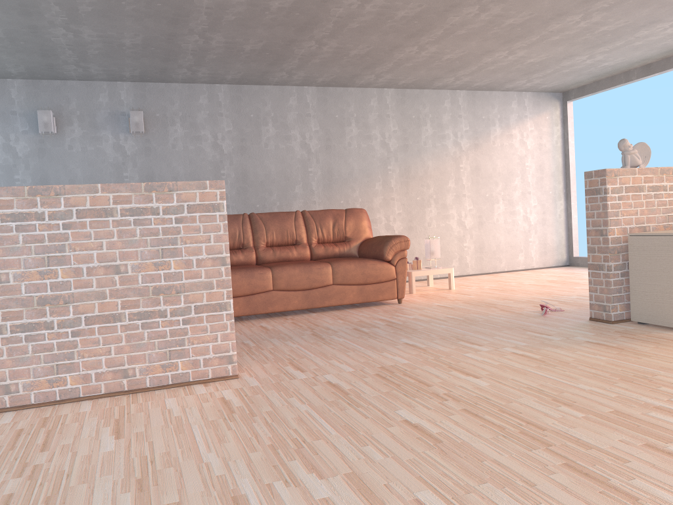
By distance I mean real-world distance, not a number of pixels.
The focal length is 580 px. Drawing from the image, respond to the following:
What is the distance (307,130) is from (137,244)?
4.37 metres

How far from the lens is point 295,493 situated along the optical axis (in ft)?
5.66

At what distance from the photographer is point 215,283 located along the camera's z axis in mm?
3065

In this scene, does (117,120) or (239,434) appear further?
(117,120)

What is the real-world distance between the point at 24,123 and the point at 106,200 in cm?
389

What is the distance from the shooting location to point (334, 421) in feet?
7.68

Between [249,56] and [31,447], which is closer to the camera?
[31,447]

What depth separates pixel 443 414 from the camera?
7.68 ft

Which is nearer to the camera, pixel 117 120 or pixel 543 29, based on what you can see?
pixel 543 29

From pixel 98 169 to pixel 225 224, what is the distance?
3.79 metres

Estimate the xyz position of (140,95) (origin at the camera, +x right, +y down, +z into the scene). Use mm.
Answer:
(-2136, -1712, 6366)

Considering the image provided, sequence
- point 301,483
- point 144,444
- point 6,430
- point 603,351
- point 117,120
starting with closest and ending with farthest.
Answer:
point 301,483, point 144,444, point 6,430, point 603,351, point 117,120

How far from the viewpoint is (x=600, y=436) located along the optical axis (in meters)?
2.01

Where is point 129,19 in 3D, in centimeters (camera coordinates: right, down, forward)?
(-161, -180, 451)

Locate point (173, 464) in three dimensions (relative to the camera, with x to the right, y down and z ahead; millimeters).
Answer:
(-559, 726, 1997)

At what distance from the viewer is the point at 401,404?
251 centimetres

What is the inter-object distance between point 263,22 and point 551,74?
4029mm

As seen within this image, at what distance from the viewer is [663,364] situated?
2.88 metres

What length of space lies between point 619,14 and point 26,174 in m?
5.87

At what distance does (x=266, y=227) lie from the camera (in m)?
5.83

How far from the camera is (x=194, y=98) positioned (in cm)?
656

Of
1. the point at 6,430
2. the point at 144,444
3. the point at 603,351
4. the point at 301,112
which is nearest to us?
the point at 144,444

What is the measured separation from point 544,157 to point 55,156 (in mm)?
6237
